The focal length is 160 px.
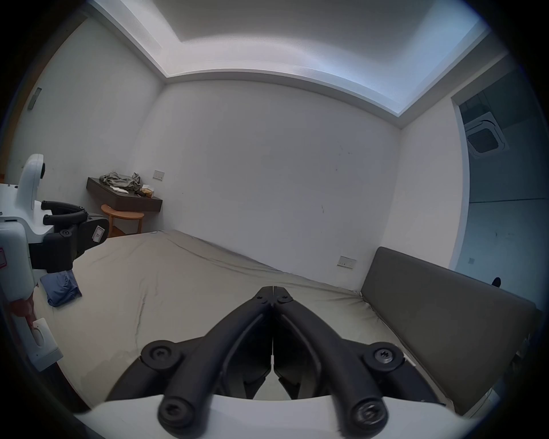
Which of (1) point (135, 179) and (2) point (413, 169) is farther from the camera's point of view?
(1) point (135, 179)

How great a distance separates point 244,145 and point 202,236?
3.190 ft

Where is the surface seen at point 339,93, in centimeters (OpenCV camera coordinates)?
(66.3, -129.1, 123.9)

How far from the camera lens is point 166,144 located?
1498 mm

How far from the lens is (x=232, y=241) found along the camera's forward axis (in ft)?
4.837

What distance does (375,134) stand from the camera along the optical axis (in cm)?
133.5

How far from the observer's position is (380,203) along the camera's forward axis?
1.360 meters

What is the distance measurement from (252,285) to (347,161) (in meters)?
1.346

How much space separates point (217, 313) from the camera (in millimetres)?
623

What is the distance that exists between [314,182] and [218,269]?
1.068 meters

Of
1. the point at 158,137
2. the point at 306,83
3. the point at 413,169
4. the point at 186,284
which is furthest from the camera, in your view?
the point at 158,137

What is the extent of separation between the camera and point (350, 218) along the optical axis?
4.558 ft

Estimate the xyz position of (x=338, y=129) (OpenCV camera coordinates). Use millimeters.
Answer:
(631, -898, 1366)

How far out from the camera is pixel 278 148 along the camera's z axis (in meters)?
1.418

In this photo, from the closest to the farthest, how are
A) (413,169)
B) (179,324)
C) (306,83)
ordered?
(179,324) < (413,169) < (306,83)

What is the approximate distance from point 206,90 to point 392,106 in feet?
7.152

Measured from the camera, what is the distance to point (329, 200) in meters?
1.400

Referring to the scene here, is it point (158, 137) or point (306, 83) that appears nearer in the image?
point (306, 83)

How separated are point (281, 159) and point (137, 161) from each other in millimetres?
1857

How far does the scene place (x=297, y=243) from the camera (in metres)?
1.431

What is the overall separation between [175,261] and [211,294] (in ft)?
1.225

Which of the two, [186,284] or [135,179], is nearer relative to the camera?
[186,284]

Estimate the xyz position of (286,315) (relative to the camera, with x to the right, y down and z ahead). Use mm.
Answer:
(6, 49, 74)
